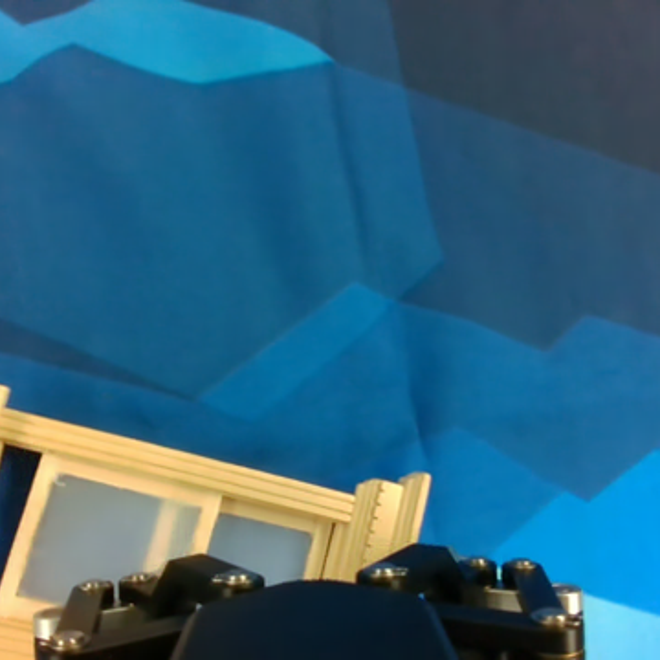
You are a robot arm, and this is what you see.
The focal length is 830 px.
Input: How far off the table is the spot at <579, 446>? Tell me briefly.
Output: It's 0 millimetres up.
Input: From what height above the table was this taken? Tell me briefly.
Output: The camera is at 289 millimetres.
